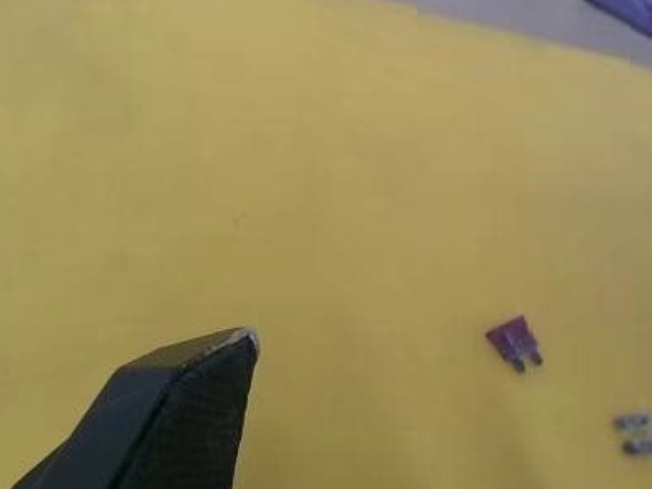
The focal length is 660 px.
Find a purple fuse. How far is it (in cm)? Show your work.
Pixel: (511, 338)
Edge pixels: (504, 324), (525, 366)
Size in pixels = √((525 - 504)² + (366 - 324)²) = 47 px
Actual size ≈ 1.7 cm
Distance = focal length · actual size / size in pixels = 660 · 1.7 / 47 = 23.9 cm
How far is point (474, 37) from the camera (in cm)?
39.2
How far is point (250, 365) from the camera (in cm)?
9.9
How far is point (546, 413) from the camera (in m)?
0.224
